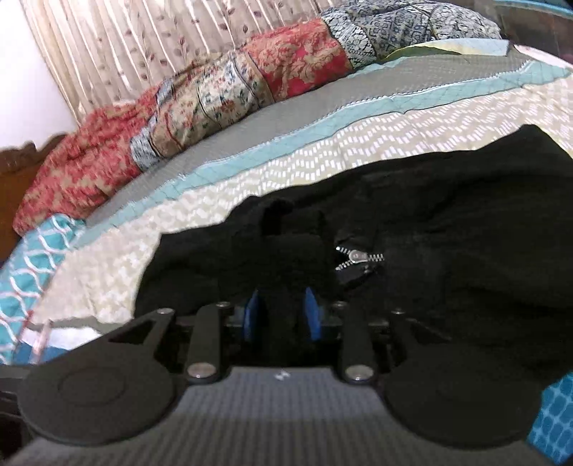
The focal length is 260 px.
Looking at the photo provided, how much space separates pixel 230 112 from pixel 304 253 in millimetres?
598

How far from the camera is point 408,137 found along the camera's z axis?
26.9cm

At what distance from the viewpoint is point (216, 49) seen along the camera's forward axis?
1045mm

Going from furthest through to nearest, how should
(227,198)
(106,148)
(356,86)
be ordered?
1. (106,148)
2. (356,86)
3. (227,198)

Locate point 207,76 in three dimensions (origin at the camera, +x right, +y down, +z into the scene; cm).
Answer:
(-24.9, -51.6, 77.5)

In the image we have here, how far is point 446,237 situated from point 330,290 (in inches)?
3.03

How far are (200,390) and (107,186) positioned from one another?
2.823 feet

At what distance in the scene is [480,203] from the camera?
133 millimetres

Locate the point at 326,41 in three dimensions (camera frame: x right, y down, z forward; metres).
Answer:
(0.114, -0.475, 0.549)

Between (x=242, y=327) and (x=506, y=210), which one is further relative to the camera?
(x=506, y=210)

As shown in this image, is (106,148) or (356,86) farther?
(106,148)

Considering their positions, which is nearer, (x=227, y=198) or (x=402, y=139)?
(x=402, y=139)

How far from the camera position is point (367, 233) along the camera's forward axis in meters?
0.161

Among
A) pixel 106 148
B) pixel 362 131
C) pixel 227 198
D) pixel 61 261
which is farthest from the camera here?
pixel 106 148

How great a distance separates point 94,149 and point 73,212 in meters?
0.310

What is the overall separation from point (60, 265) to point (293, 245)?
78.5 cm

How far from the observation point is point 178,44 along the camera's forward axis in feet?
3.307

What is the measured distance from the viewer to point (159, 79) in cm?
111.4

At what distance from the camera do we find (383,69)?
20.53 inches

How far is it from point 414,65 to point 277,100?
0.348 m

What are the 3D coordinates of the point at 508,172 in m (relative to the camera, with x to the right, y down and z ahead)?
(0.149, -0.037, 0.126)

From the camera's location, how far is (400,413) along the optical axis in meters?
0.040

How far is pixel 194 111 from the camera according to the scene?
62.3cm
